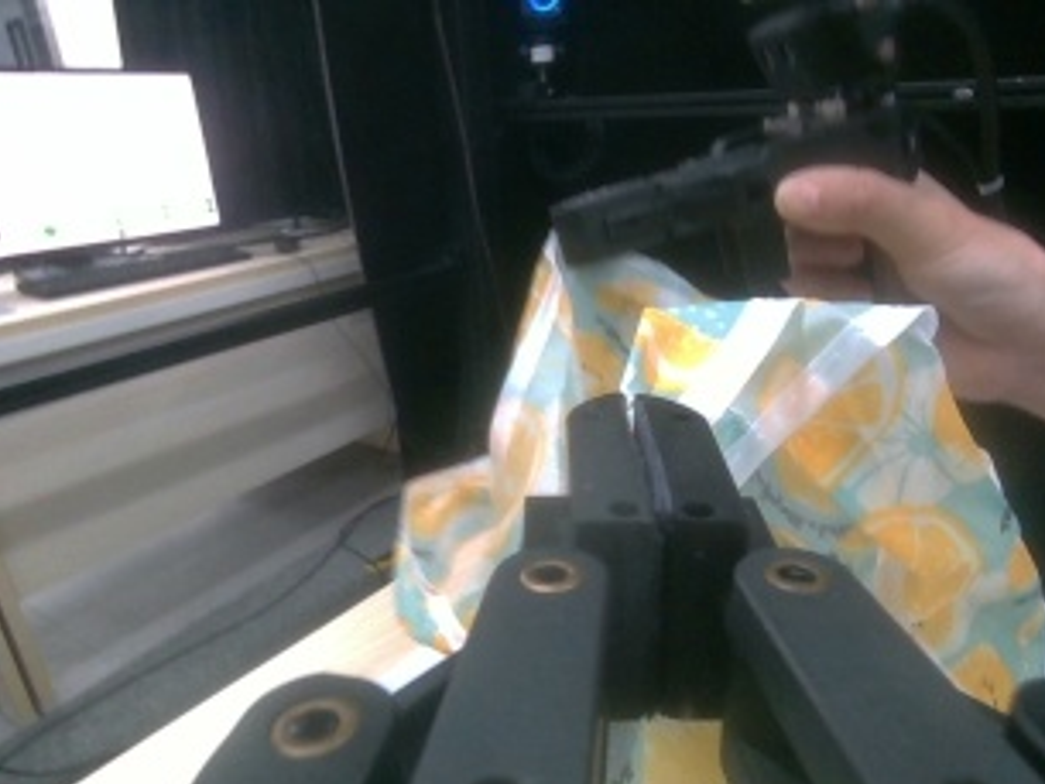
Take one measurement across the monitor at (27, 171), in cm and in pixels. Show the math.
Physical size: about 36.3 cm
Opposite edges: (27, 73), (27, 258)
Size in pixels = 258 - 73 = 185 px
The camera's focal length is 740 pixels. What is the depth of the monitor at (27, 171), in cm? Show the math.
Depth = focal length * physical size / size in pixels = 740 * 36.3 / 185 = 145.2 cm
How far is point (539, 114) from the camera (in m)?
1.541
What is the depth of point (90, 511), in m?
1.370
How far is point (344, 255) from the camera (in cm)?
174.9
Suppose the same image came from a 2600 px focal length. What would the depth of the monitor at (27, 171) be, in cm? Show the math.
Depth = focal length * physical size / size in pixels = 2600 * 36.3 / 185 = 510.2 cm
